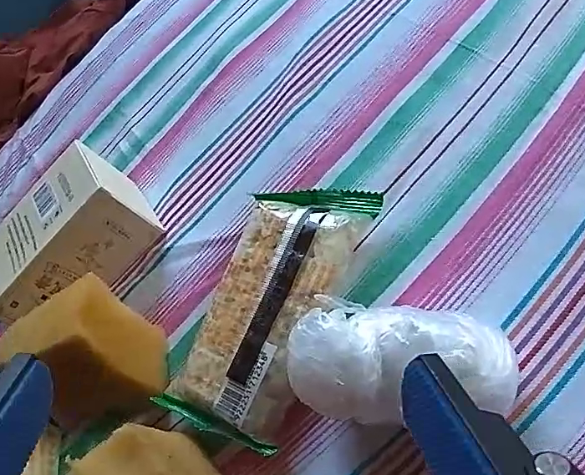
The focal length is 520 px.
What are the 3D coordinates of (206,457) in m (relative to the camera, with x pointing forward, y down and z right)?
(0.204, 0.094, -0.034)

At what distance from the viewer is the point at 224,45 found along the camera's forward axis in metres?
0.315

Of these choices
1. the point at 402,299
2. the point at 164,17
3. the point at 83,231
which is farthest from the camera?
the point at 164,17

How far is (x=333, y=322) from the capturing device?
6.46 inches

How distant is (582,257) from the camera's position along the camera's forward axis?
0.558 feet

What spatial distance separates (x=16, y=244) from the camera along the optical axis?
0.247 meters

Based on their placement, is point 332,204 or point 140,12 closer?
point 332,204

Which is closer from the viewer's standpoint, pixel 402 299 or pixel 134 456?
pixel 134 456

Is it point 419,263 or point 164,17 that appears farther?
point 164,17

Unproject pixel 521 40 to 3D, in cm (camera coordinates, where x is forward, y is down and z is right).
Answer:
(21.9, -9.3, 11.4)

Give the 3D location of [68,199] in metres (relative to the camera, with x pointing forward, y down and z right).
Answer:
(0.240, -0.018, -0.112)

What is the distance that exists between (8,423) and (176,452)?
9.7 cm

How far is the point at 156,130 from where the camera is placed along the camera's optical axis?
31.0cm

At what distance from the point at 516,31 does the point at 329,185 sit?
123 millimetres

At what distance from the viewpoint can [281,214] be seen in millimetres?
216

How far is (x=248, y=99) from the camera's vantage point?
0.285 meters

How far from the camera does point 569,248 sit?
0.174m

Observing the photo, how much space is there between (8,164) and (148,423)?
0.912 feet

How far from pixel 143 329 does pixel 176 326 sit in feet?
0.071

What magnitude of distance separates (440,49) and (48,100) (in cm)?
32.7

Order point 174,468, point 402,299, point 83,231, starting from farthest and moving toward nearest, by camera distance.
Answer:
point 83,231 → point 402,299 → point 174,468

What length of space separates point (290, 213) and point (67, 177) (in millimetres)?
123

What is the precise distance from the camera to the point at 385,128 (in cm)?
23.5
